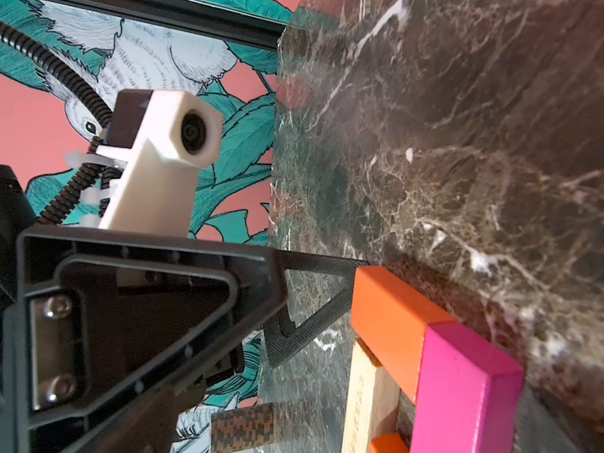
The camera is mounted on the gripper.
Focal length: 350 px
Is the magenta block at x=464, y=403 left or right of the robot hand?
Right, judging by the image.
